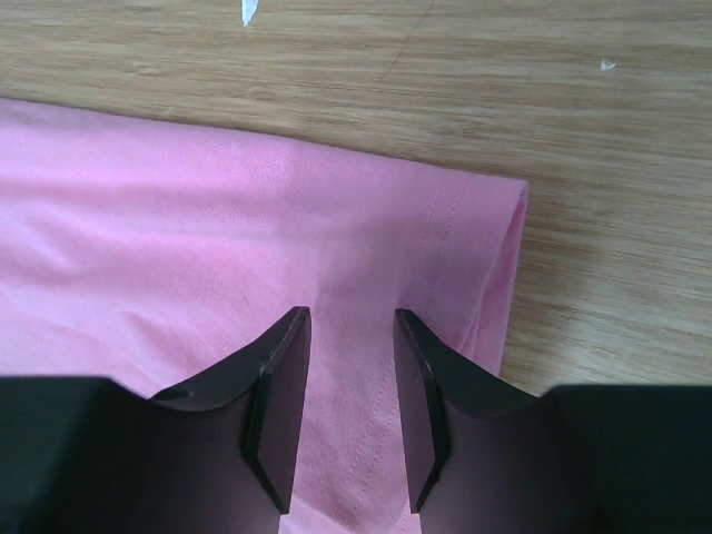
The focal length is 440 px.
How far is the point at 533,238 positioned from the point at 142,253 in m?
0.15

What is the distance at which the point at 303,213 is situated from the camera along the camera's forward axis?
15.6 cm

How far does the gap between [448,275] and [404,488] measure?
0.08 meters

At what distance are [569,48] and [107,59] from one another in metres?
0.17

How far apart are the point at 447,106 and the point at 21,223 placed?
205 mm

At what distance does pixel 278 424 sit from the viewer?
3.64 inches

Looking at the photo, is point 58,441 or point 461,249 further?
point 461,249

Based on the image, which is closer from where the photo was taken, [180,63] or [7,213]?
[180,63]

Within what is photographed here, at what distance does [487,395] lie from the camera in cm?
7.5

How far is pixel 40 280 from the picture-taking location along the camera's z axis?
208mm

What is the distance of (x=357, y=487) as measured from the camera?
16.5 cm

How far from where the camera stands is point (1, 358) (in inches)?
9.27

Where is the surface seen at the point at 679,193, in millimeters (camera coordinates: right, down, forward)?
(88, -20, 118)

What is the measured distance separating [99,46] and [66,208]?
7.2 cm

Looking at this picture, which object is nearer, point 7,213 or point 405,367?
point 405,367

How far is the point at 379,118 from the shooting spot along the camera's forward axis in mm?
143

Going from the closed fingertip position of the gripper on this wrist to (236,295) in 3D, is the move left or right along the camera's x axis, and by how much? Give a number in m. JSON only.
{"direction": "left", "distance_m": 0.046}

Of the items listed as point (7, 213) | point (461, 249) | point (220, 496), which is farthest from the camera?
point (7, 213)

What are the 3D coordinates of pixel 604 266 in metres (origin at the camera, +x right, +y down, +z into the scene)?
(0.073, 0.000, 0.128)

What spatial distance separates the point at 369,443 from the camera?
16.2 cm

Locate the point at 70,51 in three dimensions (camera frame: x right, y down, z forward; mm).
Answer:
(-122, -92, 184)

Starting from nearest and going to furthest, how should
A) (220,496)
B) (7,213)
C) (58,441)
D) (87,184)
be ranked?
(58,441)
(220,496)
(87,184)
(7,213)

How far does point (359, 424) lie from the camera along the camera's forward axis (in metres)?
0.16

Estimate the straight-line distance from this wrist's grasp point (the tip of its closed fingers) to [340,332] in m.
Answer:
0.01

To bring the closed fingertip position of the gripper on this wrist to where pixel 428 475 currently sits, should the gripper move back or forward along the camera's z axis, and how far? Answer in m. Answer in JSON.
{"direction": "back", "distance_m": 0.071}

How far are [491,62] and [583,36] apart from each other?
0.03m

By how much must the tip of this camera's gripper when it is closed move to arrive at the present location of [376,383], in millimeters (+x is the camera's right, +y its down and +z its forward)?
(10, 25, 10)
